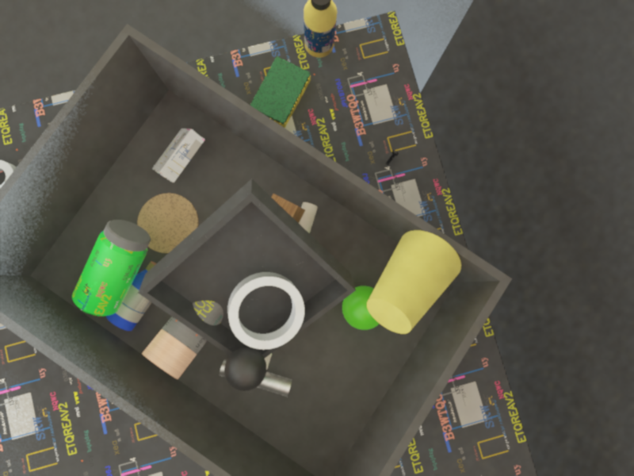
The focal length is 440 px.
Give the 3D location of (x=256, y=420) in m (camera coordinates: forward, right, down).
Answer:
(0.699, -0.095, 0.286)

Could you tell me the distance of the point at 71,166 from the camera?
2.116ft

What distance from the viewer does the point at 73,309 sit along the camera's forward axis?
0.698m

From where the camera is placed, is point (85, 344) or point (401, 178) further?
point (401, 178)

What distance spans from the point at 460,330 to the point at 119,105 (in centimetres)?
58.0

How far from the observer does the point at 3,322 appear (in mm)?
545

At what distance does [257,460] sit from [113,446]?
9.82 inches

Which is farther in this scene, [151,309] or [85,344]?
[151,309]

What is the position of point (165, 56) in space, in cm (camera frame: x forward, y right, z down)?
(58.4, -19.9, -23.8)

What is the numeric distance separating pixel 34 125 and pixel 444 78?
0.856 meters

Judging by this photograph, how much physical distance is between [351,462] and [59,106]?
0.740 m

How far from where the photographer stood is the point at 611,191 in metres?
0.613

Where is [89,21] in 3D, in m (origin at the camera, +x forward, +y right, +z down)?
(1.470, -0.751, -0.717)

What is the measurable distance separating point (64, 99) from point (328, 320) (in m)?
0.578

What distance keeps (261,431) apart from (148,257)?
331 millimetres

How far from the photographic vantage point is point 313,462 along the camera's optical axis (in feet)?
2.275

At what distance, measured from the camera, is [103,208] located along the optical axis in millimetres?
730

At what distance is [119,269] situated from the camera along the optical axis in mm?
604

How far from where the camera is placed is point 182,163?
67.9 cm

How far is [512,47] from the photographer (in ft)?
2.468
